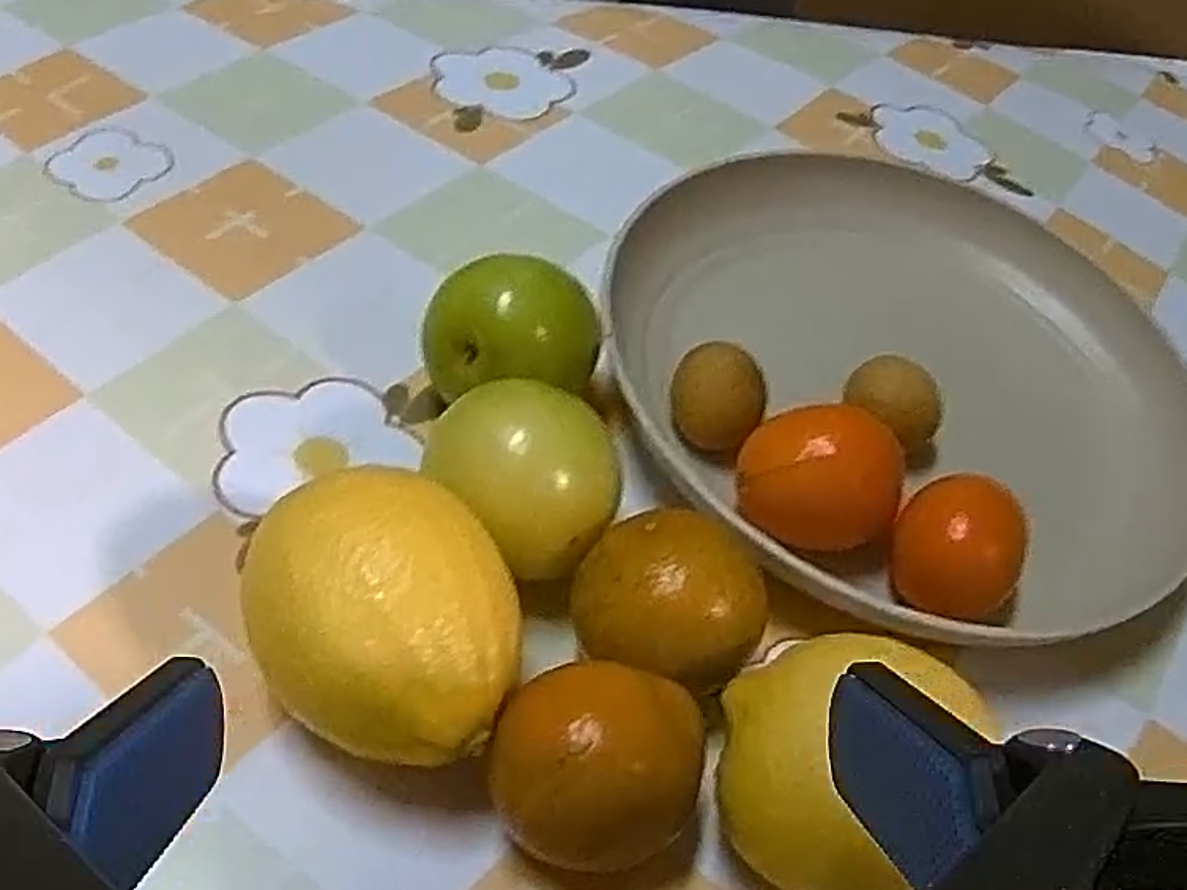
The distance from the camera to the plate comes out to 15.0 inches.
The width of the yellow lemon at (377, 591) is 2.2 inches.
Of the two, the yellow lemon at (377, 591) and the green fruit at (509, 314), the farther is the green fruit.
